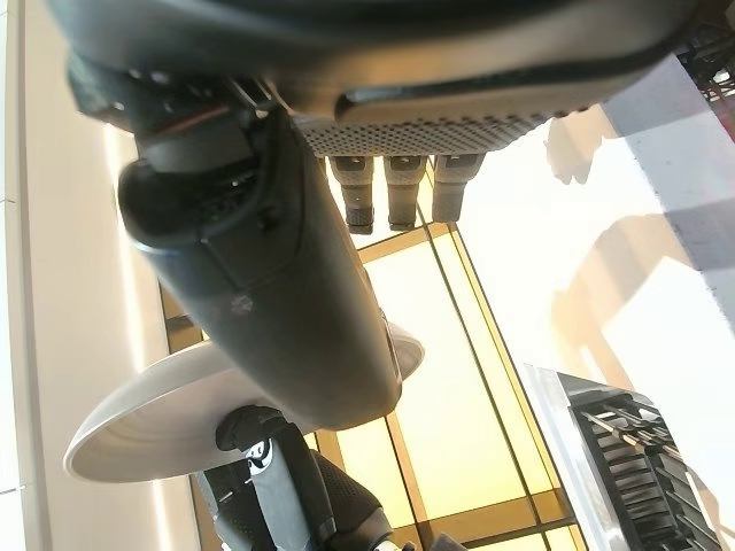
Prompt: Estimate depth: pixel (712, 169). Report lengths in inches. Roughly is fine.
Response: 4 inches from the camera.

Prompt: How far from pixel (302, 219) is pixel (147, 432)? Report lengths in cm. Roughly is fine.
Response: Just about 21 centimetres.

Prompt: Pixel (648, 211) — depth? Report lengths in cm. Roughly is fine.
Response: It's 12 centimetres away.

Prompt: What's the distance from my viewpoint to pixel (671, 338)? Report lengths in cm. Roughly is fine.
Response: Roughly 14 centimetres from the viewpoint.

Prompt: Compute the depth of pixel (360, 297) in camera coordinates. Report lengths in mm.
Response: Roughly 75 millimetres.

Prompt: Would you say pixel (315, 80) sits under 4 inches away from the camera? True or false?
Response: true

